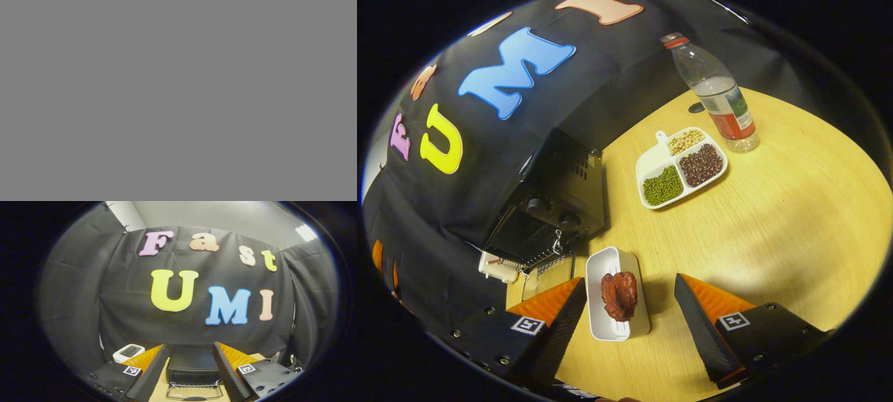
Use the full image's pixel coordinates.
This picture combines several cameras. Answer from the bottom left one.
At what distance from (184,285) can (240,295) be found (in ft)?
1.419

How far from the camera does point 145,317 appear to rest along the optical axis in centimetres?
72.6

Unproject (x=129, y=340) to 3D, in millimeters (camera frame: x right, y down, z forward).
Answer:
(-434, 381, 748)

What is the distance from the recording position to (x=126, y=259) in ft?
2.496

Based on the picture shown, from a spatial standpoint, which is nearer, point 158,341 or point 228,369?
point 228,369

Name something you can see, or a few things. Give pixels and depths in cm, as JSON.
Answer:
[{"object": "electric oven", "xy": [193, 367], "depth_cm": 36.5}]

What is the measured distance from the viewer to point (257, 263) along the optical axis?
62.0 cm

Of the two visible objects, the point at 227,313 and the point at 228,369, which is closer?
the point at 228,369

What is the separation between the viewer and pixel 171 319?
2.316 feet

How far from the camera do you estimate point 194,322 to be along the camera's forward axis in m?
0.688

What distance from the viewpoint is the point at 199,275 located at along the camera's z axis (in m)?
0.691

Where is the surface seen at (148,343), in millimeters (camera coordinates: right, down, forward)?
(-248, 382, 726)

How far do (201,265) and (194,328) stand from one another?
0.532m

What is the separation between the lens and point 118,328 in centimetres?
75.6

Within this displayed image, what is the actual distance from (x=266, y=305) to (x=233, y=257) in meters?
0.545

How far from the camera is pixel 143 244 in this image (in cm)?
74.7

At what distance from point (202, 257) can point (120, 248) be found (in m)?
0.833
